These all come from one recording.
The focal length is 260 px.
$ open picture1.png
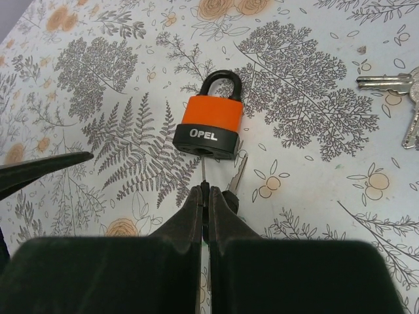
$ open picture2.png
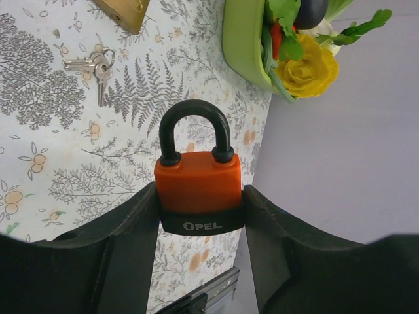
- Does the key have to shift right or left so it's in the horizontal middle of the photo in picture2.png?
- right
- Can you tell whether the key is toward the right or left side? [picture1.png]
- right
